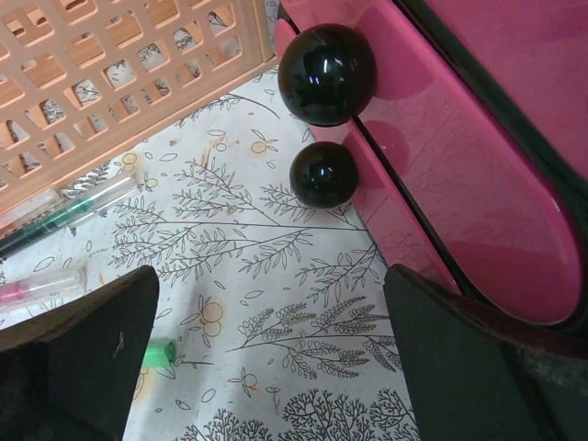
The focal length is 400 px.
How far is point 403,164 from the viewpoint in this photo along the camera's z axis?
0.129m

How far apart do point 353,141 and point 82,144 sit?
15.2 centimetres

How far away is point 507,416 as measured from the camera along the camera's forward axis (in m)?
0.073

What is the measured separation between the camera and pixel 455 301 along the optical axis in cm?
10.4

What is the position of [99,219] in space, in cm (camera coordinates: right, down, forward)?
(-11.0, -0.1, 21.8)

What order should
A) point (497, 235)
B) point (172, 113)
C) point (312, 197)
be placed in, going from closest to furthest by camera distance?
1. point (497, 235)
2. point (312, 197)
3. point (172, 113)

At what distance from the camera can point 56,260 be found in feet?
0.682

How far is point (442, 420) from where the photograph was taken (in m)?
0.100

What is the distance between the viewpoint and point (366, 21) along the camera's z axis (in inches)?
4.61

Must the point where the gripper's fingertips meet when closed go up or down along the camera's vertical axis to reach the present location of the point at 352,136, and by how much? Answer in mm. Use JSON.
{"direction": "up", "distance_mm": 54}

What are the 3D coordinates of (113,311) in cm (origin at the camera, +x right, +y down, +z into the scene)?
(-4.9, 2.5, 10.5)

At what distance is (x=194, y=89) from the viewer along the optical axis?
0.766ft

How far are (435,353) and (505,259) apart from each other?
0.097 feet

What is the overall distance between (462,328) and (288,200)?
13.6 cm

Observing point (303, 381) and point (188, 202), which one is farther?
point (188, 202)

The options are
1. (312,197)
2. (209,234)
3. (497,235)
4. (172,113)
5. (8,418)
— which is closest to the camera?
(8,418)

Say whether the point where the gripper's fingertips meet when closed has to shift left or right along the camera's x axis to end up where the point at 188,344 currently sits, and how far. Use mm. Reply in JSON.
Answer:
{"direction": "left", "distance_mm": 41}

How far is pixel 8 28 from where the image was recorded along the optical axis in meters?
0.155

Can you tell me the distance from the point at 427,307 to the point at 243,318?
103mm

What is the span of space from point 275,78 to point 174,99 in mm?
65

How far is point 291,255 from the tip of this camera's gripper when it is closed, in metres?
0.053

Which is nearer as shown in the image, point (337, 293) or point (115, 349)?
point (115, 349)

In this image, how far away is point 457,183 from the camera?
104 mm

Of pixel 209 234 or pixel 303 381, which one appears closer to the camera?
pixel 303 381

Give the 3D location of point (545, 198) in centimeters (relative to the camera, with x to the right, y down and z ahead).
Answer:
(4.8, -0.4, 7.8)

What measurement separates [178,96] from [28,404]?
0.195 m

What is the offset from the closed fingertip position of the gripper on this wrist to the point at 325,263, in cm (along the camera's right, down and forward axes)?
(2.5, 0.1, 4.9)
